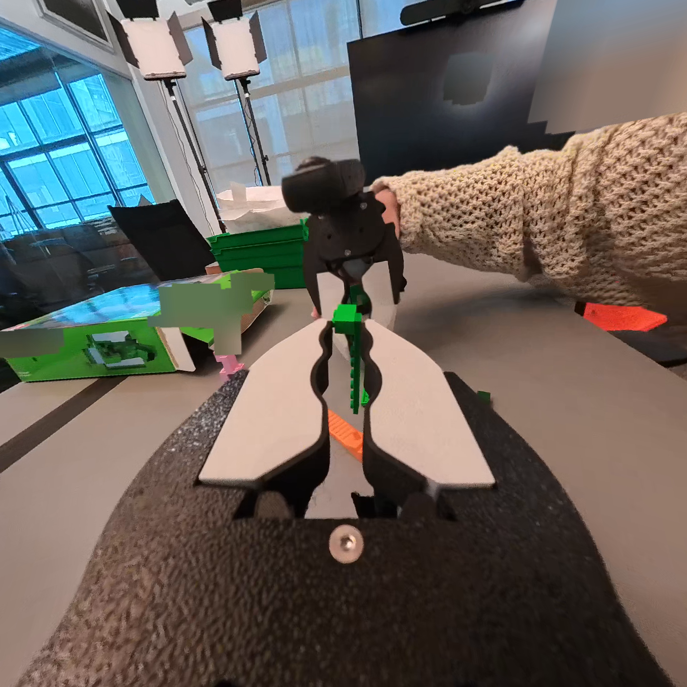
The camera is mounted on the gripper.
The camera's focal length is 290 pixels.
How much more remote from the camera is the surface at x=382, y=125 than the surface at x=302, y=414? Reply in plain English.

My estimate is 90.8 inches.

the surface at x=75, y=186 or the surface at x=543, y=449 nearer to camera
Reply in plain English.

The surface at x=543, y=449 is the nearer one.

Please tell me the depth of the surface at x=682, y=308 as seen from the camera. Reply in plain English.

Depth: 11.6 inches.

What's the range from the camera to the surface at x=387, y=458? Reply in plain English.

Depth: 2.7 inches.

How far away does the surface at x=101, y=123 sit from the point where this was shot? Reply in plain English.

I'd estimate 144.1 inches.

